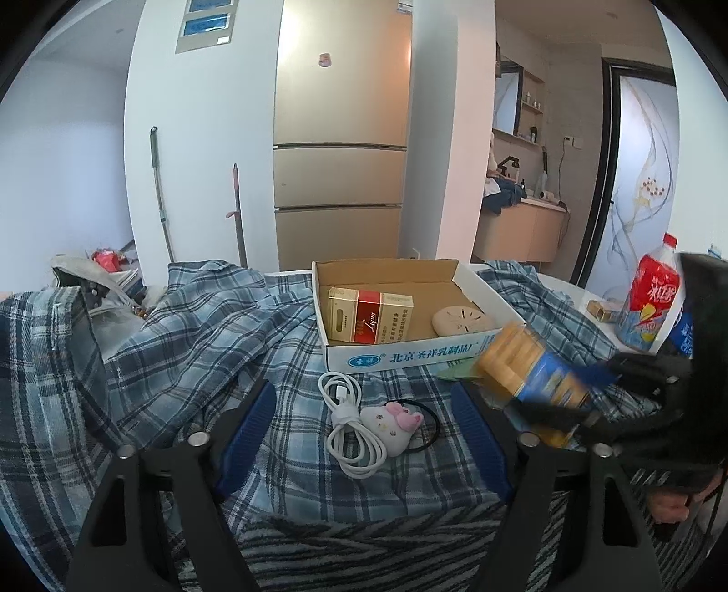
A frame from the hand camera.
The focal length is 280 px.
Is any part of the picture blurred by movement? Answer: Yes, the gripper at the right
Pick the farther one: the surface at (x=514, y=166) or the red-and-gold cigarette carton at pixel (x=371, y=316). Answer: surface at (x=514, y=166)
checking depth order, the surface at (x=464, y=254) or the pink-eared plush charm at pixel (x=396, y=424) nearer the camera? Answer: pink-eared plush charm at pixel (x=396, y=424)
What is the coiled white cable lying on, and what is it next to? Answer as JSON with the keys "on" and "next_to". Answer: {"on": "plaid cloth", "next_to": "small plush animal head with pink ears"}
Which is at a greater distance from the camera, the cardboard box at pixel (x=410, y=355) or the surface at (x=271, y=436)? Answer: cardboard box at pixel (x=410, y=355)
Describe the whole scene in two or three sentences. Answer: A surface covered with rumpled plaid cloth holds an open box and some small items, with dark gripper jaws in the foreground. Another dark gripper reaches in from the right beside a blurred package. Behind are a tall metallic refrigerator, white walls and a doorway with a patterned glass panel.
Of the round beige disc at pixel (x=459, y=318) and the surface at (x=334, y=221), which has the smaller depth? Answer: round beige disc at pixel (x=459, y=318)
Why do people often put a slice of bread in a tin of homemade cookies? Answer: To keep the cookies soft
